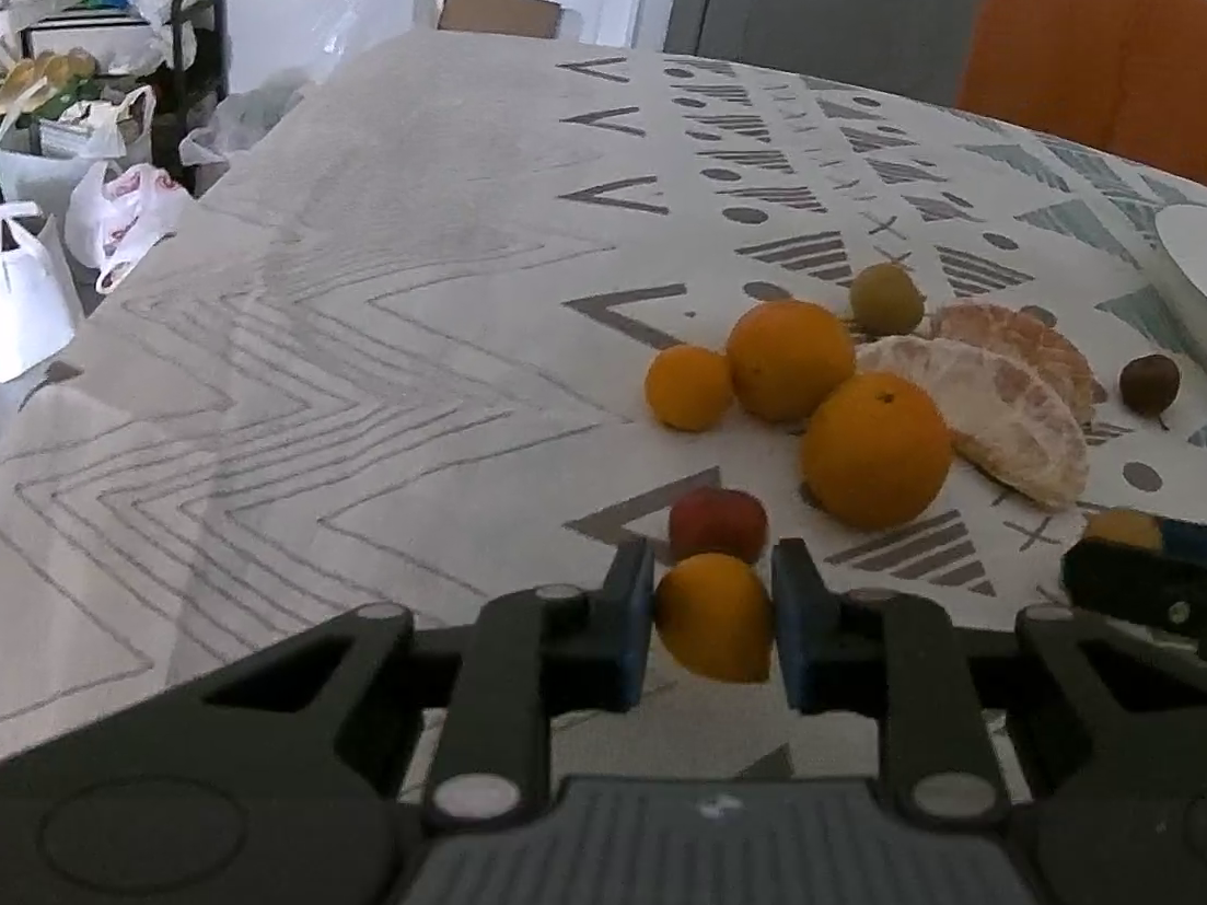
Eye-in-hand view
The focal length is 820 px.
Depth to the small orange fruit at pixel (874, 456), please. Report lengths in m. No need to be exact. 0.20 meters
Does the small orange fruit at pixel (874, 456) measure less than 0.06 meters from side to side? Yes
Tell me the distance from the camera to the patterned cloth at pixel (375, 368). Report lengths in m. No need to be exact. 0.22 meters
